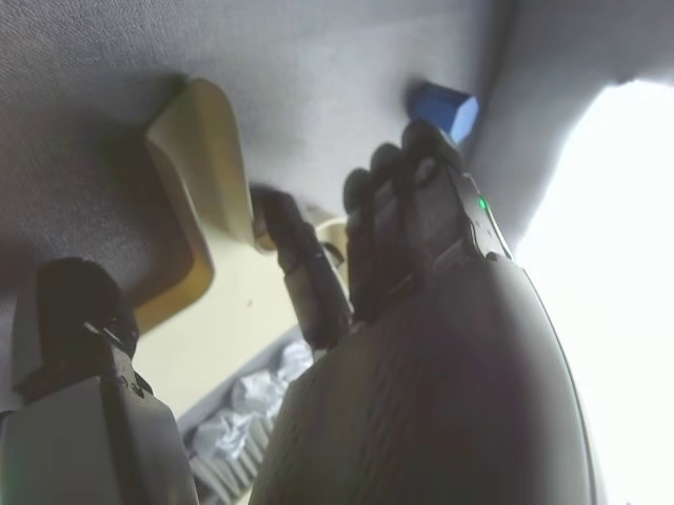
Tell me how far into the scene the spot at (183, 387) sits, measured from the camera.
Estimated at 213 millimetres.
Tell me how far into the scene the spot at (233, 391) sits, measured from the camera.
Estimated at 257 millimetres.
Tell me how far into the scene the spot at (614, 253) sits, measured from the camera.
Estimated at 355 millimetres.
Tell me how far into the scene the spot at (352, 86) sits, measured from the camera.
Estimated at 190 millimetres.
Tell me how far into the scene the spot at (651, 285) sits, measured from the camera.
Estimated at 350 millimetres.
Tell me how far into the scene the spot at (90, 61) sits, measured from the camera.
Estimated at 100 millimetres.
